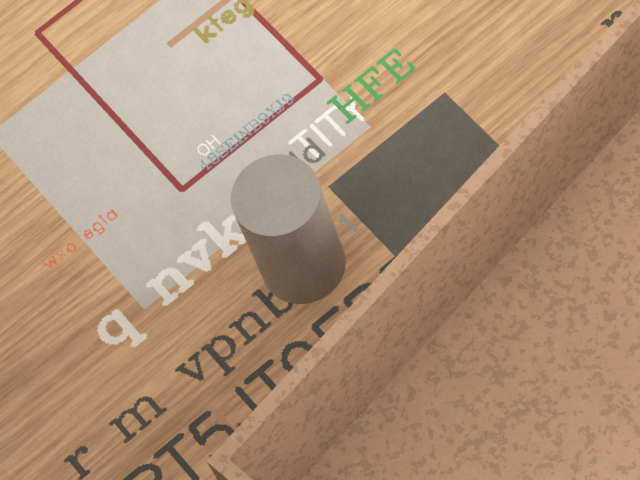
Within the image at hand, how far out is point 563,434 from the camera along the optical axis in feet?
3.103

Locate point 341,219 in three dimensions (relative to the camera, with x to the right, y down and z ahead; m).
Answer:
(0.009, -0.009, 1.010)

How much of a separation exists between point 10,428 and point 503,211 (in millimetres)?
228

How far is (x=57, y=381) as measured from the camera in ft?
3.276

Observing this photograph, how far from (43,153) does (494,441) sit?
0.248 metres

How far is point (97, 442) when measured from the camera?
3.226 ft

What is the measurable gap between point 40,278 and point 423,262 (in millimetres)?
191

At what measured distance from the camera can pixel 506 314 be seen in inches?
38.28

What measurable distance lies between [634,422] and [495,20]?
202 mm

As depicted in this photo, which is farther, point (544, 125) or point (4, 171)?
point (4, 171)

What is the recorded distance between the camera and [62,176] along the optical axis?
41.00 inches

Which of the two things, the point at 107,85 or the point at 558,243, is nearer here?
the point at 558,243

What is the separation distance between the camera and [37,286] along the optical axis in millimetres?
1020

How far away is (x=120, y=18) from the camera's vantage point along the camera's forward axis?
3.518 feet

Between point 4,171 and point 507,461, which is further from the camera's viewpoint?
point 4,171

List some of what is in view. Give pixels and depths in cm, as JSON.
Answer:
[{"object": "cylinder", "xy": [288, 228], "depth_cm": 93.6}]

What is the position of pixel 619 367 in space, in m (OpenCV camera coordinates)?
(0.121, 0.052, 0.954)

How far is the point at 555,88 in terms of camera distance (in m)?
0.932
